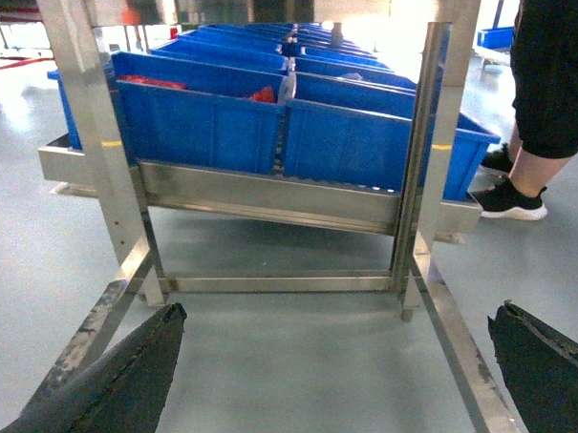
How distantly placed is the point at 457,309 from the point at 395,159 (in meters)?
0.379

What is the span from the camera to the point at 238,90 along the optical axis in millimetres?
1108

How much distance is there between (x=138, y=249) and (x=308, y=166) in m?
0.409

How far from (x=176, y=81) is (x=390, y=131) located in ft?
2.101

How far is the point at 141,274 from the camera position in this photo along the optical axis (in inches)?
29.51

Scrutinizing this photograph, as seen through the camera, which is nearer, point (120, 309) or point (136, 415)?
point (136, 415)

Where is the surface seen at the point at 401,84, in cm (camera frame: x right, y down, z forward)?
(42.2, -49.6, 143.1)

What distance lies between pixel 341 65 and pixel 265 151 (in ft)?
2.574

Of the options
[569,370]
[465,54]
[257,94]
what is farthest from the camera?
[257,94]

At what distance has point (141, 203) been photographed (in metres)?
0.760

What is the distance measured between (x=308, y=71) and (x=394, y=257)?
0.894 metres

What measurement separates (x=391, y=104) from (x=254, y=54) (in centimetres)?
61.5

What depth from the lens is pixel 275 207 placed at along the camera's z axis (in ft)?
2.850

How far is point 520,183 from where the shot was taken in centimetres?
126.8

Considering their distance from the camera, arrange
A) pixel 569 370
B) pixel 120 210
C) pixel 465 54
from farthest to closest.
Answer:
pixel 120 210, pixel 465 54, pixel 569 370

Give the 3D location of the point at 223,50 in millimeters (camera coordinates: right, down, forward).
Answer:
(-248, -628, 1460)

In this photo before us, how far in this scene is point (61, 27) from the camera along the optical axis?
64.0 cm

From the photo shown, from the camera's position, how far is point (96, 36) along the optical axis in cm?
60.4

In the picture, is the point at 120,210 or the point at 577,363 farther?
the point at 120,210

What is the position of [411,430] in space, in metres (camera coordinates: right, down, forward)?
(0.217, 0.381, 0.656)

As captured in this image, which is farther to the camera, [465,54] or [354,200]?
[354,200]

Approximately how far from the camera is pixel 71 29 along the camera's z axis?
601 mm

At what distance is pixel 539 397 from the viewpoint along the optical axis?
78 mm
